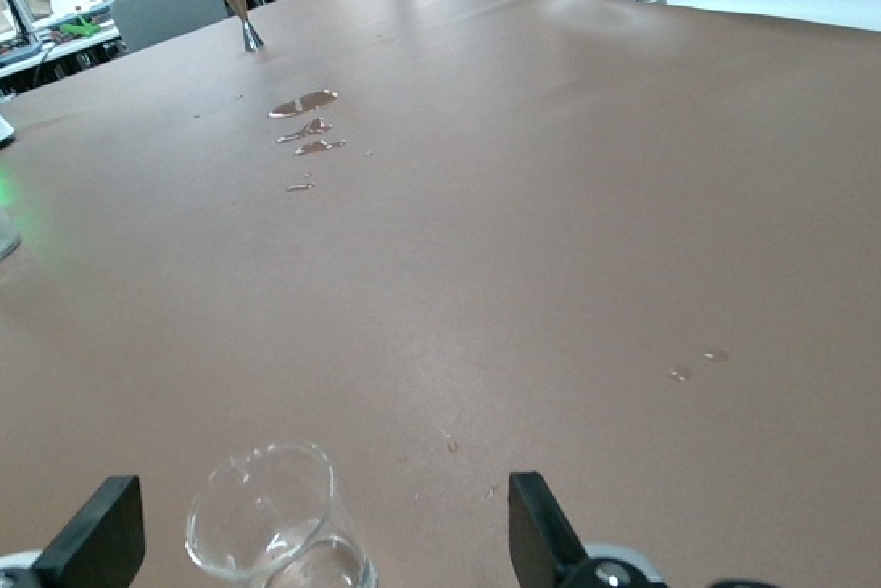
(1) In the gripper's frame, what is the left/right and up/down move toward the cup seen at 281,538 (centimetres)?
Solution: 2.5 left and 6.6 down
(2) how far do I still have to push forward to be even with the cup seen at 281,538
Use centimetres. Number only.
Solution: 8.2
